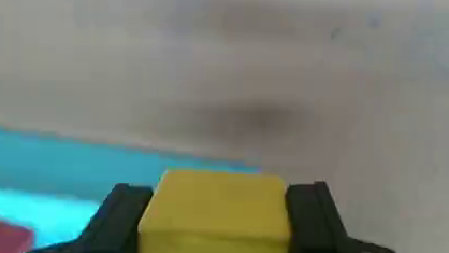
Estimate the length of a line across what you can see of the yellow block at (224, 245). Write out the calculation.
Actual size ~ 4.1 cm
Edges: (140, 245), (287, 245)
Size in pixels = 287 - 140 = 147 px
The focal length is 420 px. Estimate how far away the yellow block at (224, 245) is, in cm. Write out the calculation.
Distance = focal length * actual size / size in pixels = 420 * 4.1 / 147 = 11.7 cm
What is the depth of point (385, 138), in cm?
34.7
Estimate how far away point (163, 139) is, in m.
0.35
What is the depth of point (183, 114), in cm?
34.7
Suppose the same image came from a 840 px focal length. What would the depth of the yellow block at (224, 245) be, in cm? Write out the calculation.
Distance = focal length * actual size / size in pixels = 840 * 4.1 / 147 = 23.4 cm
